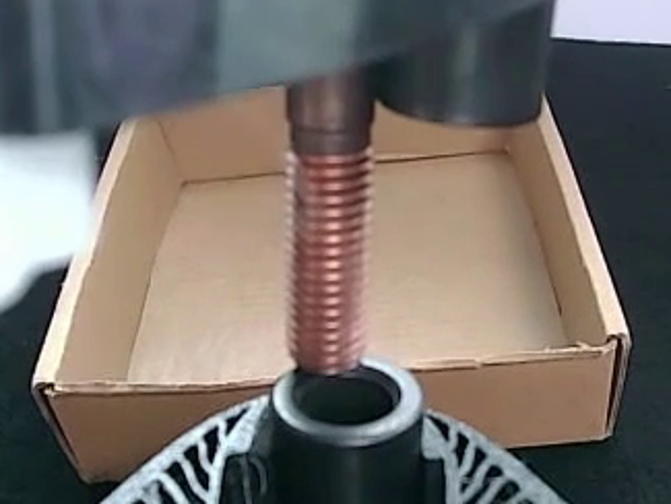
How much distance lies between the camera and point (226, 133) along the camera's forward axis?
373 millimetres

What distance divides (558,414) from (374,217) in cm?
12.6

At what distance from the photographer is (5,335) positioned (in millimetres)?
337

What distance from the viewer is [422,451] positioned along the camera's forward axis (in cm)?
11.9

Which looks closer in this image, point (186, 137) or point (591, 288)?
point (591, 288)

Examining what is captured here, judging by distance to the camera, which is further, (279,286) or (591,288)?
(279,286)

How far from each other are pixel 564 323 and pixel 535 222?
0.173 feet

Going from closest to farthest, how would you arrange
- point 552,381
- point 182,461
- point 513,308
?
point 182,461, point 552,381, point 513,308

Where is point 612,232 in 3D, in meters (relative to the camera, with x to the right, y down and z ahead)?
(0.100, -0.007, 0.337)

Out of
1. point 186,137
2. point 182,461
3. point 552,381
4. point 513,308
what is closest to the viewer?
point 182,461

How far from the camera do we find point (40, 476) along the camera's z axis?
287 millimetres

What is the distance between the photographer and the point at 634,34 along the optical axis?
0.434m

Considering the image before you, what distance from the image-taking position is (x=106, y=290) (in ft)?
0.988

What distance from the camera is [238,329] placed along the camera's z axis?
1.041 ft

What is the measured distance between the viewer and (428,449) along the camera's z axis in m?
0.120

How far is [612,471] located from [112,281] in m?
0.165

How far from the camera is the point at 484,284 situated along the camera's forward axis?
31.8 cm

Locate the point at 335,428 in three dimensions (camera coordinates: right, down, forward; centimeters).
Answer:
(0.0, 2.1, 11.3)

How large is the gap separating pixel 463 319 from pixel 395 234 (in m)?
0.053

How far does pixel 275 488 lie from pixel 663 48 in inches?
14.74

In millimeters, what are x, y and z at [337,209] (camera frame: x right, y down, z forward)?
(0, -5, 104)

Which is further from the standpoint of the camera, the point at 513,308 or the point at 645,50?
the point at 645,50

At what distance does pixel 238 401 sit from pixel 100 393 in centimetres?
3.6
